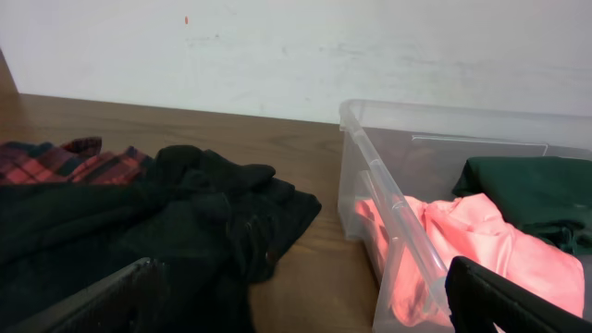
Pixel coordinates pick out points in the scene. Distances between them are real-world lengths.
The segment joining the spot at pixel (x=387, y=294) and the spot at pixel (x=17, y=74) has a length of 76.5 cm.
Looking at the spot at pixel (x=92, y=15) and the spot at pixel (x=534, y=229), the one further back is the spot at pixel (x=92, y=15).
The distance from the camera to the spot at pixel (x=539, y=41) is 53.1 cm.
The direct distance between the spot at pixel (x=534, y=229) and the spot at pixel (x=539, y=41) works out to 41.6 cm.
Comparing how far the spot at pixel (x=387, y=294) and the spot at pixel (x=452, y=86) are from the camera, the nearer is the spot at pixel (x=387, y=294).
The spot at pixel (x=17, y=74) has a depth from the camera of 58.2 cm.
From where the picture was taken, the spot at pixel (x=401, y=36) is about 53.2 cm away.
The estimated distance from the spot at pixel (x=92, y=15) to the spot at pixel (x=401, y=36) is 55.1 cm.
